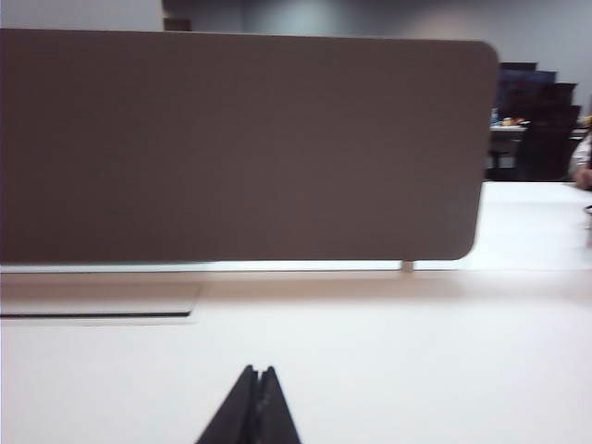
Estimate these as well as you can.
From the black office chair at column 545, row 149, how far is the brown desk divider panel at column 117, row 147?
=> about 3351 mm
